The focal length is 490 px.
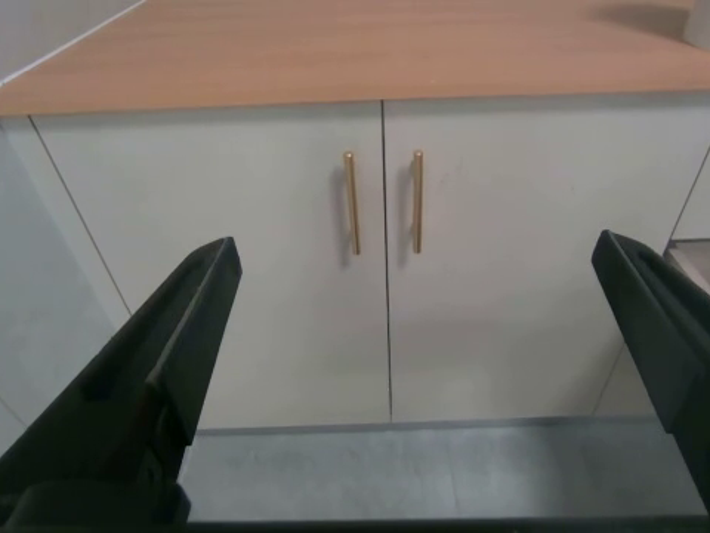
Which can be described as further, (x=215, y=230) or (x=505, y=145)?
(x=215, y=230)

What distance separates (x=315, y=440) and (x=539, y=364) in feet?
1.654

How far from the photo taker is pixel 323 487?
0.974 m

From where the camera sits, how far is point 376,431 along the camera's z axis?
41.30 inches

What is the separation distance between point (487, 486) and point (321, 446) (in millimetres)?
353

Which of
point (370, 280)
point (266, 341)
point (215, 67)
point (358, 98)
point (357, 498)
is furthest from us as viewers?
point (357, 498)

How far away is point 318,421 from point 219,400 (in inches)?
7.68

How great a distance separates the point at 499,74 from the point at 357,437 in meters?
0.794

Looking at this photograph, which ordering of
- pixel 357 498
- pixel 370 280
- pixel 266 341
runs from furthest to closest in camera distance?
pixel 357 498, pixel 266 341, pixel 370 280

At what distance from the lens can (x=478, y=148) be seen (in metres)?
0.570

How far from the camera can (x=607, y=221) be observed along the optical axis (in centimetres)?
63.2

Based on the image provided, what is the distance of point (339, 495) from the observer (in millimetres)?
959

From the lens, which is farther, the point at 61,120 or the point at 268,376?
the point at 268,376

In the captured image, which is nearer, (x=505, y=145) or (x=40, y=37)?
(x=505, y=145)

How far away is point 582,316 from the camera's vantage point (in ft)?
2.481

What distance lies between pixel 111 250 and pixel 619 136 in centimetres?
68.1

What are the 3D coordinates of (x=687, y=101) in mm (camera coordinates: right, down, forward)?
(376, -187, 522)

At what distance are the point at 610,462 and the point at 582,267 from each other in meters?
0.526

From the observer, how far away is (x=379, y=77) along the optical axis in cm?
53.9

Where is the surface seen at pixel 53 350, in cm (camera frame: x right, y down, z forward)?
(-40.0, 11.1, 65.9)

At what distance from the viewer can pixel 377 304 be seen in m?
0.750

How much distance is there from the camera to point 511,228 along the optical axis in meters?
0.647

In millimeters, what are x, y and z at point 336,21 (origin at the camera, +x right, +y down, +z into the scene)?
(-30, -408, 807)
